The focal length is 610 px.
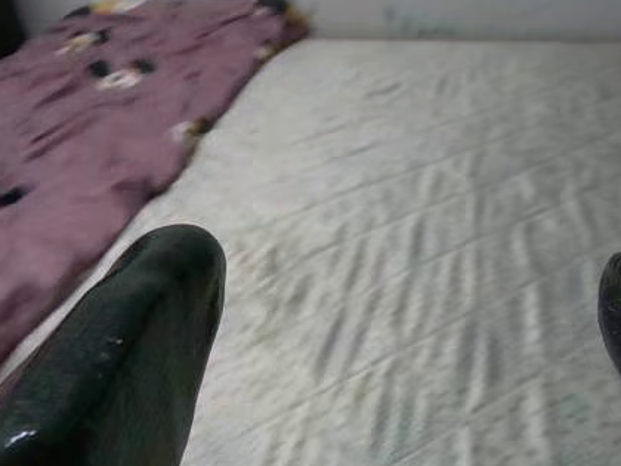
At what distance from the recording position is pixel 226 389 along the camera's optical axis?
584 mm

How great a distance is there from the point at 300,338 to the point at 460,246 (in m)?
0.233

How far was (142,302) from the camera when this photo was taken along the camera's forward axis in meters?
0.076

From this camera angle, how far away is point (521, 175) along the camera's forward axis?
84.7 cm

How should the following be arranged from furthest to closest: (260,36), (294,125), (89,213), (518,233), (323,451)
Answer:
(260,36) → (294,125) → (89,213) → (518,233) → (323,451)

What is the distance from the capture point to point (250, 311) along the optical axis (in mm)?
673

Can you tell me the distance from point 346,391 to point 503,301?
20.4 cm

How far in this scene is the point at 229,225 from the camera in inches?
32.19

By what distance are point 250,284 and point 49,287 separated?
8.89 inches

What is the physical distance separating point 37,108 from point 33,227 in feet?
1.404

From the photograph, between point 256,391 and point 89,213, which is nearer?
point 256,391

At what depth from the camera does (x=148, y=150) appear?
38.33 inches

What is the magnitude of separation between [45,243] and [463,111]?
2.249 ft

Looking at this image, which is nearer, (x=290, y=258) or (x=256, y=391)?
(x=256, y=391)

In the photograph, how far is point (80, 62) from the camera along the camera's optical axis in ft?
4.295

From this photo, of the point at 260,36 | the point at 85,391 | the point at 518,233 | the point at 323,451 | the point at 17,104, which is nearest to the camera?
the point at 85,391

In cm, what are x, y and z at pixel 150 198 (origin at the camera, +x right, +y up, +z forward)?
(-22.8, 4.9, 89.9)

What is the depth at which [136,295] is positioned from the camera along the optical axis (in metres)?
0.077

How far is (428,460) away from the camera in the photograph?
1.608 feet

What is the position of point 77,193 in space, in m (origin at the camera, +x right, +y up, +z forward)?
(-0.324, 0.056, 0.888)

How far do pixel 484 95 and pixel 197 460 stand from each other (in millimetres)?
830

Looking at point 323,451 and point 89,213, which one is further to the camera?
point 89,213

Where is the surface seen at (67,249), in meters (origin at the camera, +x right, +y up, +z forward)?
(-0.295, -0.020, 0.775)
